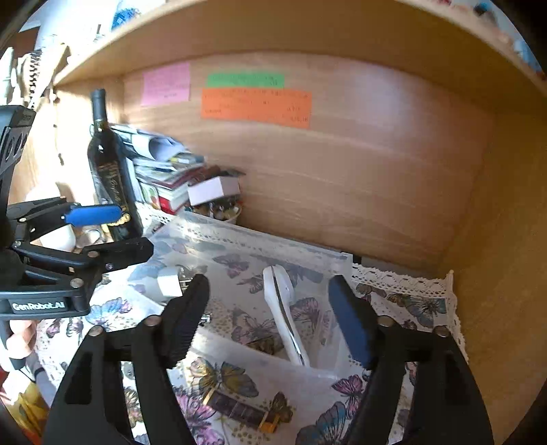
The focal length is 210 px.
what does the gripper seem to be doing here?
reaching into a clear bin
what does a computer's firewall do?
filters network traffic
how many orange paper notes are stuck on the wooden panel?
there's one orange note on the panel.
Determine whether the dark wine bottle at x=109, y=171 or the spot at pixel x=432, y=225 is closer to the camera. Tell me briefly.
The dark wine bottle at x=109, y=171, it seems.
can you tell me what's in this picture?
a black gripper is over a clear plastic bin holding a few items, on a table with a butterfly and flower patterned cloth, with a wooden panel, a dark bottle and a stack of papers or books behind it.
